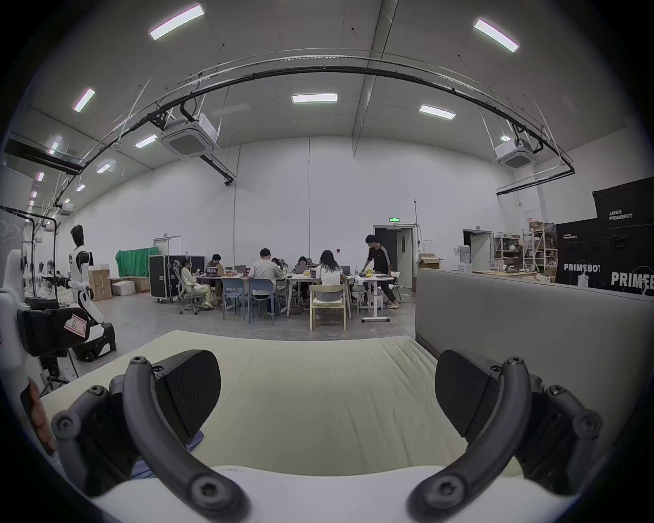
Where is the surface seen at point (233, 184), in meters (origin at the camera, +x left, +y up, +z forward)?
(3.244, 2.665, 5.859)

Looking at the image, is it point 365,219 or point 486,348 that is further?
point 365,219

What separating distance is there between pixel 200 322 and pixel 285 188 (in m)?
4.716

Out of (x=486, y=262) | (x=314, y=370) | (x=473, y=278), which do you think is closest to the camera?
(x=473, y=278)

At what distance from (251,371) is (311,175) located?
6.094m

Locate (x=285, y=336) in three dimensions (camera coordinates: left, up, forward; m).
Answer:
(0.587, -1.061, 2.573)

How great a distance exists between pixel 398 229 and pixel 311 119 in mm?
4702

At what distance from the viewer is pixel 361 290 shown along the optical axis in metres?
3.760

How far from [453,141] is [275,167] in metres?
6.754

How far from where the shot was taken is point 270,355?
1.088 metres

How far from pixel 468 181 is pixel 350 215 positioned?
211.30 inches

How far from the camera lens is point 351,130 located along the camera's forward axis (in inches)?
220.67

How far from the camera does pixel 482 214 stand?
20.215ft

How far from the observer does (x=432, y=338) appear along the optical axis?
3.338 feet

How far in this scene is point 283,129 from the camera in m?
5.341

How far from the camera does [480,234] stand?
6.585 m

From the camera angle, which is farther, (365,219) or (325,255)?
(365,219)

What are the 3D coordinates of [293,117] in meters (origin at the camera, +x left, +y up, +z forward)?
(1.018, 4.375, 4.756)

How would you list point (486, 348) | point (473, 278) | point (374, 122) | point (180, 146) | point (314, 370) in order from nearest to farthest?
point (486, 348) < point (473, 278) < point (314, 370) < point (180, 146) < point (374, 122)

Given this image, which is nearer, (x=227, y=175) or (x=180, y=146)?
(x=180, y=146)

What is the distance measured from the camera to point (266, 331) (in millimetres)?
2752

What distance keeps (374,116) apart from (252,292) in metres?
5.917

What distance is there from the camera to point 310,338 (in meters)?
2.534
